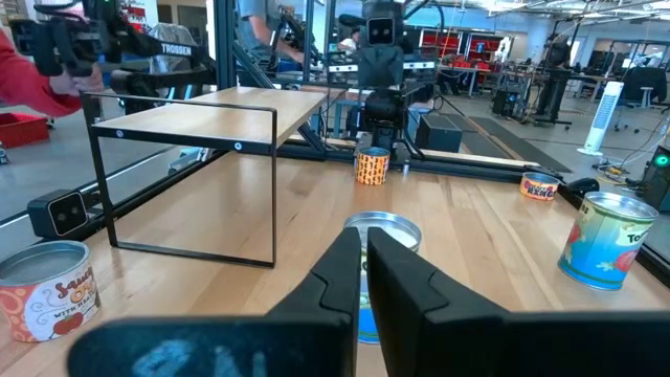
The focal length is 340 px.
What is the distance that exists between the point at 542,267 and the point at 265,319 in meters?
0.487

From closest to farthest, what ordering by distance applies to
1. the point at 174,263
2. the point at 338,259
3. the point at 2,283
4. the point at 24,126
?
the point at 338,259
the point at 2,283
the point at 174,263
the point at 24,126

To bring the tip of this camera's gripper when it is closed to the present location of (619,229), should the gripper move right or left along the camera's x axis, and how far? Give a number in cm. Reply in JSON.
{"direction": "right", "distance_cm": 30.0}

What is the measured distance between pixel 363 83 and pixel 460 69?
433.0 centimetres

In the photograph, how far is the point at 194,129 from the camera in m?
0.364

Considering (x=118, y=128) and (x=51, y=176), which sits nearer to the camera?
(x=118, y=128)

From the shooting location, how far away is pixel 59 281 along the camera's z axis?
272 mm

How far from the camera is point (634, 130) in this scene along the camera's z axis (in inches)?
161.80

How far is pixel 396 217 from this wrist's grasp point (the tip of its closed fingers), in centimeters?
20.1

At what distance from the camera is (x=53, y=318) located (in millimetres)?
277

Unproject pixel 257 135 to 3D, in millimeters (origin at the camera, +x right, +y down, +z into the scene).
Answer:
(-82, -51, 353)

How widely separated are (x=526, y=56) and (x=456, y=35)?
0.892 meters

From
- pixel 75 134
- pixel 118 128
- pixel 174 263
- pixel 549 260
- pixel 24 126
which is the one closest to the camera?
pixel 118 128

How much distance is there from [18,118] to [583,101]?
21.235 feet

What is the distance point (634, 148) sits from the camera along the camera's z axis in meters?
4.044

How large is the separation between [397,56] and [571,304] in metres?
0.409

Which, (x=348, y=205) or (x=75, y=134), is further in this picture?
(x=75, y=134)

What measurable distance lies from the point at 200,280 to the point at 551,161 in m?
4.275

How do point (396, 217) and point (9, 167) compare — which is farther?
point (9, 167)

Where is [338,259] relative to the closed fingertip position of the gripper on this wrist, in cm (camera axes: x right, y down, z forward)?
(-1.0, -0.1, -3.0)

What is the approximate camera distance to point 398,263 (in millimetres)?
79

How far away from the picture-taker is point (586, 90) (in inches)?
176.70

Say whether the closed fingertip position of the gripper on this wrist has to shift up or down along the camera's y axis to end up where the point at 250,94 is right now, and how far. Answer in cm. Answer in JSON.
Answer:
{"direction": "up", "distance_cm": 18.4}

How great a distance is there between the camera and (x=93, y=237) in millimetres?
424

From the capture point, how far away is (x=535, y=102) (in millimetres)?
4460

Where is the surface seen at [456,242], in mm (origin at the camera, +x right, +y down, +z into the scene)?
(170, 81, 476)

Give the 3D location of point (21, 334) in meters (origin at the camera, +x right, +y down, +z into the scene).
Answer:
(-0.255, 0.122, 0.273)
